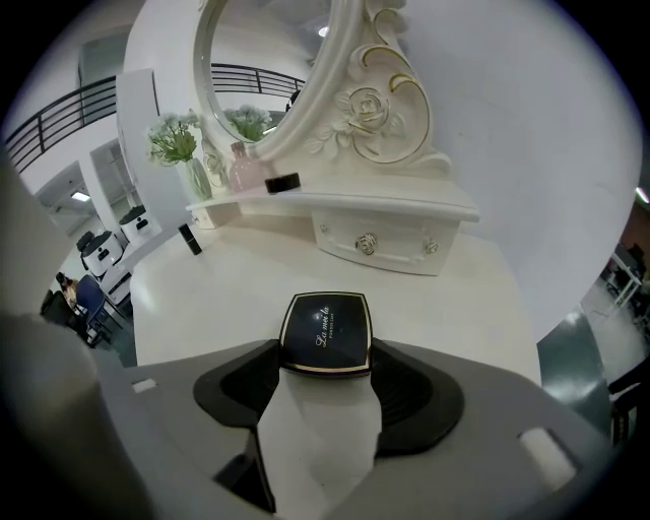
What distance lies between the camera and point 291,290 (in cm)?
18.9

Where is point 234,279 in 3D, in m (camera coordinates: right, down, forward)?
(-0.145, 0.027, 0.220)

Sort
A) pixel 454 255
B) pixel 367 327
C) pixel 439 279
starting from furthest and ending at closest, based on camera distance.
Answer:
pixel 454 255 → pixel 439 279 → pixel 367 327

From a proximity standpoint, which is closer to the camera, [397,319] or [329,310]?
[329,310]

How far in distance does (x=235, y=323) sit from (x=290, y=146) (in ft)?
1.050

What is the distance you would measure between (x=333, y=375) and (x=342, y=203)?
148 millimetres

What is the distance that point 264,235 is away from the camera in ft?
1.046

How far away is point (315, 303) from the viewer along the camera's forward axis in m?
0.112

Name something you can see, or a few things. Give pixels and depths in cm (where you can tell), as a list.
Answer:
- black compact (326, 330): 10.2 cm
- white tabletop (224, 294): 19.9 cm
- ornate mirror (266, 61)

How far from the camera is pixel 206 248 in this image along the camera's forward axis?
0.322 m

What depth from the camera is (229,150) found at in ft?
1.096

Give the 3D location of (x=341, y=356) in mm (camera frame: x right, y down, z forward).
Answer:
(10, 63, 93)

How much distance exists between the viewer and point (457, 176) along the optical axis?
0.178 metres

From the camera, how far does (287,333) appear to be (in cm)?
10.1

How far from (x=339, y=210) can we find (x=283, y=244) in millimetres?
144

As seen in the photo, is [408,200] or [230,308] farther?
[230,308]

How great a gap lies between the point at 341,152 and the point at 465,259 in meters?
0.264

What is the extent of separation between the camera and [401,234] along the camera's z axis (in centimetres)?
14.9
